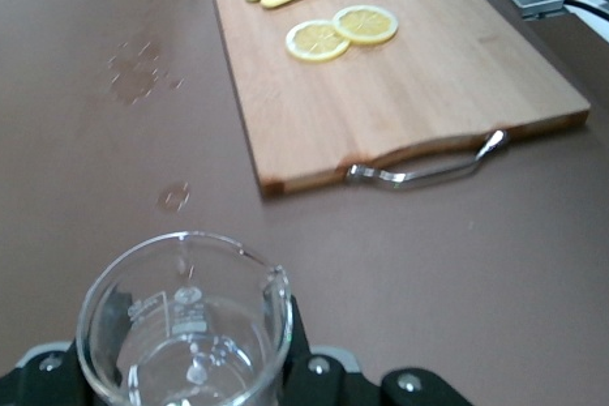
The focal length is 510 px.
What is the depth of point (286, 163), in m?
0.362
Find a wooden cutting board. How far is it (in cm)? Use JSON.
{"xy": [457, 77], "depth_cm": 39.1}
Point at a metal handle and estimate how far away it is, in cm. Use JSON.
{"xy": [357, 174], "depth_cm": 35.2}
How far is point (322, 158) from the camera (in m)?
0.360
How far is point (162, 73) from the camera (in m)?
0.494
